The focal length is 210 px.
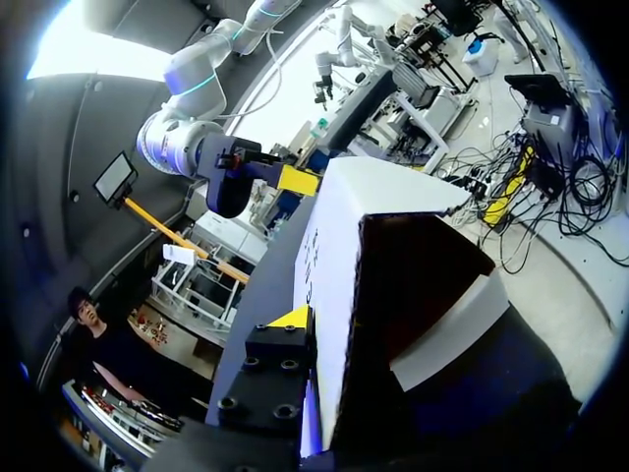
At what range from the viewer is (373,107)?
111.8cm

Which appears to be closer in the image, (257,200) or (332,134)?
(332,134)

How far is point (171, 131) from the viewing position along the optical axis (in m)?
0.261

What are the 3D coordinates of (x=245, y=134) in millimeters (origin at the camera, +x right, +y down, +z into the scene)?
(-1713, -2341, 4439)

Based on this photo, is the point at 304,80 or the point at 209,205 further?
the point at 304,80

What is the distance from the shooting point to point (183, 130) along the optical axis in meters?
0.251

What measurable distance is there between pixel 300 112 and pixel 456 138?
12.691 ft

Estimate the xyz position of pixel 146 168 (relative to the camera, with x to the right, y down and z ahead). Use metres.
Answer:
(-3.187, -1.175, 2.823)

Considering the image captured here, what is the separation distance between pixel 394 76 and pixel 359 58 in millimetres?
434

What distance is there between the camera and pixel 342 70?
3.343 metres

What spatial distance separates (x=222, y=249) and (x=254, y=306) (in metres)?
3.931

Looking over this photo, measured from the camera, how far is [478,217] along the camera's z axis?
0.820 metres

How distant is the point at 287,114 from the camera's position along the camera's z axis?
424.1 centimetres

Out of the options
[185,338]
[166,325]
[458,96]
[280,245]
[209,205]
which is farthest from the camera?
[185,338]

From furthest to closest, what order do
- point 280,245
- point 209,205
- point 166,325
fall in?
1. point 166,325
2. point 280,245
3. point 209,205

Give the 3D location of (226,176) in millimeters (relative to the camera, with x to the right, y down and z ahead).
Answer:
(-112, -68, 237)

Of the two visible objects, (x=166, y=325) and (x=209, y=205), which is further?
(x=166, y=325)

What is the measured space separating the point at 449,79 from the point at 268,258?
6.961 feet

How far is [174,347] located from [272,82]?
642.9 centimetres

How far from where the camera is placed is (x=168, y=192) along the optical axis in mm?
3835

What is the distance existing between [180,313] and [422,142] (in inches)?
158.72

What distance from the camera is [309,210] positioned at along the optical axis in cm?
53.9

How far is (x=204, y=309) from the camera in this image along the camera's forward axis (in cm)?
277.1
